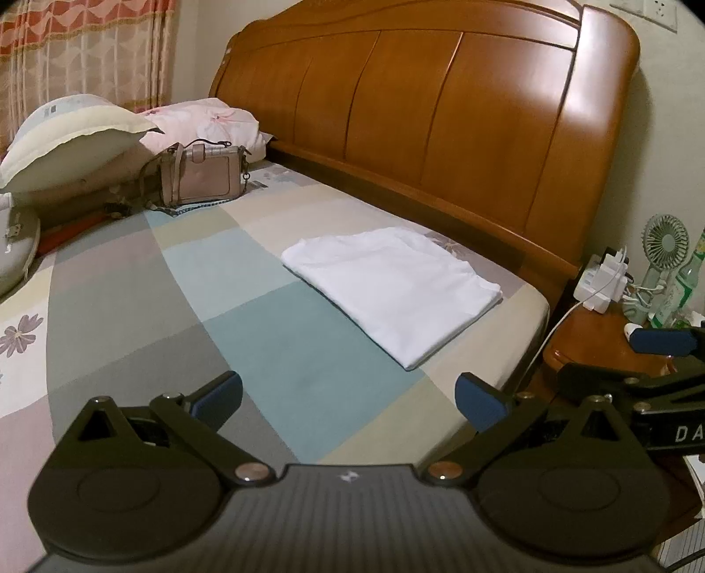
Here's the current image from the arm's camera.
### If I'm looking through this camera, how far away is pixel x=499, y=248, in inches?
Approximately 23in

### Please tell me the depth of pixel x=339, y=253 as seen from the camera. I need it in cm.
Approximately 53cm

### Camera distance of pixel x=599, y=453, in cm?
Approximately 5cm

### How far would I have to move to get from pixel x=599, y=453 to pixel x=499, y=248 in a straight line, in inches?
Approximately 24in

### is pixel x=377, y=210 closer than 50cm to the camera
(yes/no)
No

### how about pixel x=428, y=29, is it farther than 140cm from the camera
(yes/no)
No

